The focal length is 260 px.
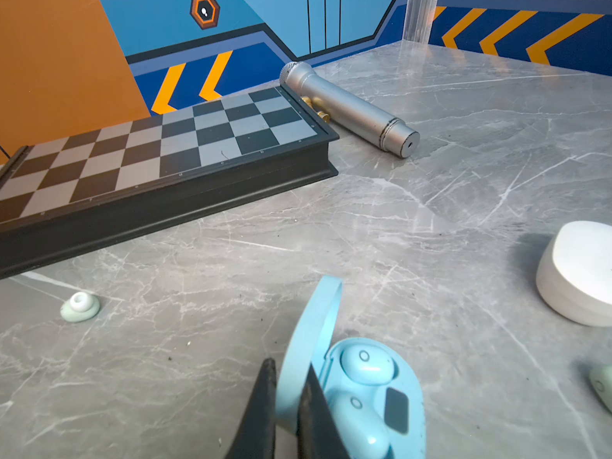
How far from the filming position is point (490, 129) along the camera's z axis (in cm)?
29.9

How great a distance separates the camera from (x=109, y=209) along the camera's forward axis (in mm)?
199

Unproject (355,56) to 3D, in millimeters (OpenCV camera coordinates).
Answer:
(97, -325, 525)

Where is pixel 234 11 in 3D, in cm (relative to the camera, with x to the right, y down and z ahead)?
(-11.7, -33.1, 40.8)

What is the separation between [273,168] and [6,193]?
0.24m

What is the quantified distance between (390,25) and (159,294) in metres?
0.68

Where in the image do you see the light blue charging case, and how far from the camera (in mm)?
(396, 407), 101 mm

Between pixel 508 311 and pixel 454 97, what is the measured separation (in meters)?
0.30

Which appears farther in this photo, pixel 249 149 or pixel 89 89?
pixel 89 89

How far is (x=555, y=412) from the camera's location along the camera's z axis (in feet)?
0.42

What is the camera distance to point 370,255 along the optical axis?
19.3cm

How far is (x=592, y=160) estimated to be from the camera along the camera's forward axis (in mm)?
250

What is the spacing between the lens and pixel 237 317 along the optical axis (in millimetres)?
165

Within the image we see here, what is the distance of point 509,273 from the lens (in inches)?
6.98

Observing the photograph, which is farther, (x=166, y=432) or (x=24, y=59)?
(x=24, y=59)

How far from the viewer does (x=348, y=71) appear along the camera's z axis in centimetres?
46.6

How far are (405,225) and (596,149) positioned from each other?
0.681 ft

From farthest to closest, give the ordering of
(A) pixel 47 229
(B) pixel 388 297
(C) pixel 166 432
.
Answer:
(A) pixel 47 229
(B) pixel 388 297
(C) pixel 166 432
